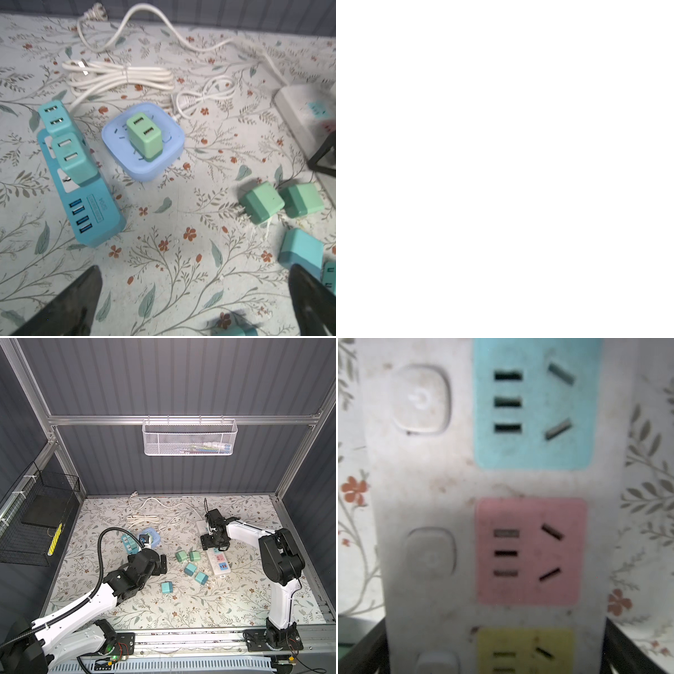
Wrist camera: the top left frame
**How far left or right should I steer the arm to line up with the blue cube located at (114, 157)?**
left by 10.6 cm

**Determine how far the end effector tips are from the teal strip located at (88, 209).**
17.2 cm

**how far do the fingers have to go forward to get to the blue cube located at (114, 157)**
17.7 cm

